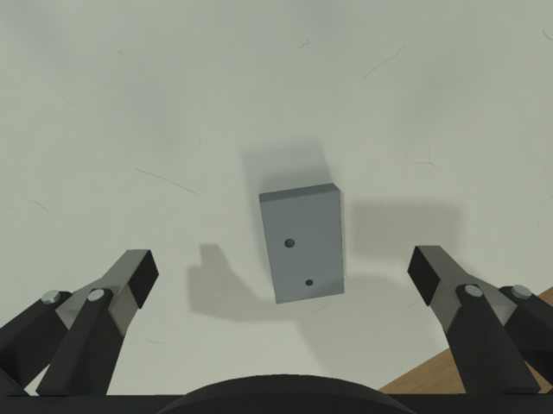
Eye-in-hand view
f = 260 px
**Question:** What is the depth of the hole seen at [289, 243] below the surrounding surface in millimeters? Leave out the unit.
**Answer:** 4

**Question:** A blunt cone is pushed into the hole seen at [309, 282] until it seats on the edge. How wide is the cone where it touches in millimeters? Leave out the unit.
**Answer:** 5

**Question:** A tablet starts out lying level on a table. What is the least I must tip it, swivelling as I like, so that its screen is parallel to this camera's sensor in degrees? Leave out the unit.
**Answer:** 22

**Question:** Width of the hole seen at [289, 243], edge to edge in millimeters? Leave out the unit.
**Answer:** 6

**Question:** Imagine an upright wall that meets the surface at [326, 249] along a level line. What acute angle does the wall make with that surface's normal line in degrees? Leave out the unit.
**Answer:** 0

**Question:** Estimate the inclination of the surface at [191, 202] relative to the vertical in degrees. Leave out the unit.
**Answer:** 90

